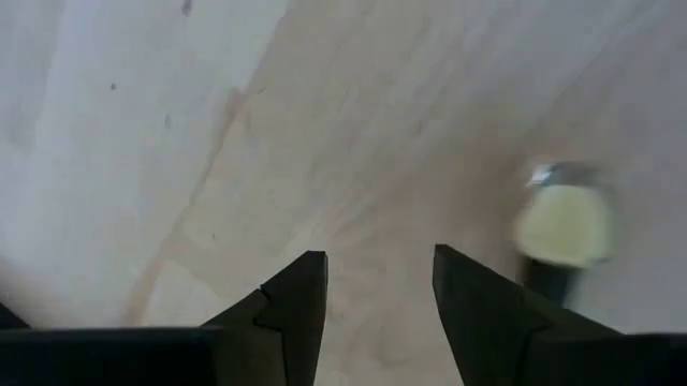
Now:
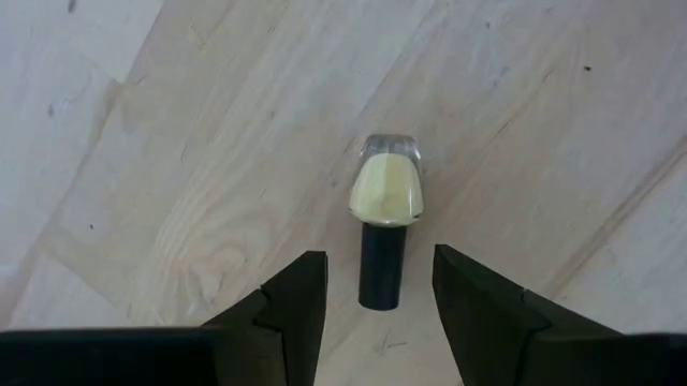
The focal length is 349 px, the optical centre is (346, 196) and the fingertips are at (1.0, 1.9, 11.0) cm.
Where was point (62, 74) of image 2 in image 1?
[178, 82]
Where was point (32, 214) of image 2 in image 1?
[156, 222]
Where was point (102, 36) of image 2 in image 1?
[219, 38]
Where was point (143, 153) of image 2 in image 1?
[268, 167]
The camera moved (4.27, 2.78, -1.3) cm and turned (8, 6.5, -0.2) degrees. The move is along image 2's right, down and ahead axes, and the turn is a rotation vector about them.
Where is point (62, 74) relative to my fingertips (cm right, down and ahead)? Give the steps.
Same point in image 1: (178, 82)
Lens distortion: small
With the camera's turn undone = (178, 82) rotated by (-8, -6.5, 0.2) degrees = (134, 128)
Shift in x = 134 - 62 = 72 px
Pixels from centre = 134 - 346 = -212 px
Depth = (focal length · move right - pixels from centre · move ahead) / shift = (349 · 4.27 - (-212) · (-1.3)) / 72 = (1490.23 - 275.6) / 72 = 1214.63 / 72 = 16.9 cm
Right of the camera ≈ -14.0 cm
Down from the camera ≈ -6.0 cm
From the fingertips = (right, down, depth) - fingertips = (-14.0, -6.0, 16.9) - (1.0, 1.9, 11.0) = (-15.0, -7.9, 5.9) cm
Between the fingers? no
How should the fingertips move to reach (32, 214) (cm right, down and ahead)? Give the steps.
Same point in image 1: (156, 222)
Lens distortion: small
With the camera's turn undone = (156, 222) rotated by (-8, -6.5, 0.2) degrees = (96, 275)
Shift in x = 96 - 32 = 64 px
Pixels from centre = 96 - 346 = -250 px
Depth = (focal length · move right - pixels from centre · move ahead) / shift = (349 · 4.27 - (-250) · (-1.3)) / 64 = (1490.23 - 325) / 64 = 1165.23 / 64 = 18.2 cm
Right of the camera ≈ -16.6 cm
Down from the camera ≈ 1.0 cm
From the fingertips = (right, down, depth) - fingertips = (-16.6, 1.0, 18.2) - (1.0, 1.9, 11.0) = (-17.6, -0.9, 7.2) cm
Between the fingers? no
